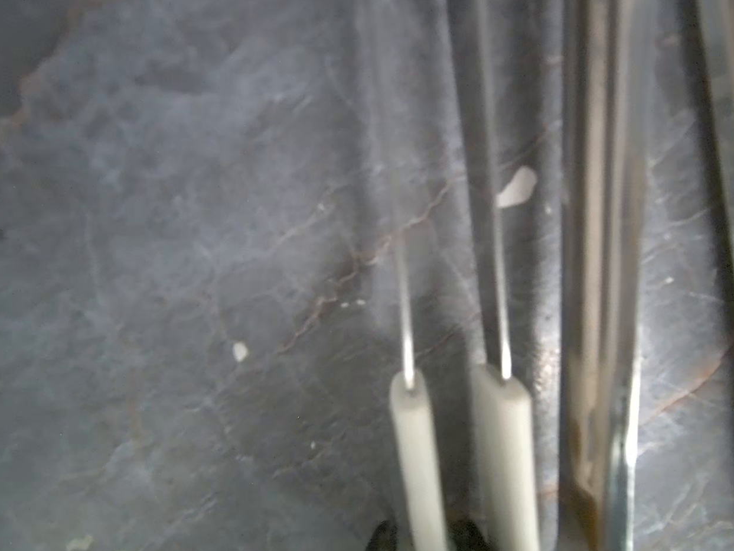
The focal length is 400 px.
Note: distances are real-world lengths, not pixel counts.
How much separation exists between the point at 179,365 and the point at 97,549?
0.045m

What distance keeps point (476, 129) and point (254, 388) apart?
0.222 ft

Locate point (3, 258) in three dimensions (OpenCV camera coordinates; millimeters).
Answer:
(-65, -2, 83)

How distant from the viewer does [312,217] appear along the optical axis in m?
0.081

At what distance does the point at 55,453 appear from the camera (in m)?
0.089

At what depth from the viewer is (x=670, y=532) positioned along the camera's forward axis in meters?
0.093

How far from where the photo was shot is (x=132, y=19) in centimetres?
7.7

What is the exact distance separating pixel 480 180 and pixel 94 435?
3.67 inches

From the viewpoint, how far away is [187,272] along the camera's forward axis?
0.273 ft

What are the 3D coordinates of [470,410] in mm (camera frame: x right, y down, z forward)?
(24, 29, 87)

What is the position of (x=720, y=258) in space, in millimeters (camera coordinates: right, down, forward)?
(82, -4, 81)

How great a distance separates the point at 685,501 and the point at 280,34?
5.50 inches

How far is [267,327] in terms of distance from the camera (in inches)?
3.34

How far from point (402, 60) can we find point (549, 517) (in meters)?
0.104

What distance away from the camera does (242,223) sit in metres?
0.082

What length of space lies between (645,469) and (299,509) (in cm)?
8.7

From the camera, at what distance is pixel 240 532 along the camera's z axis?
0.092m

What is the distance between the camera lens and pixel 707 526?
3.63 inches
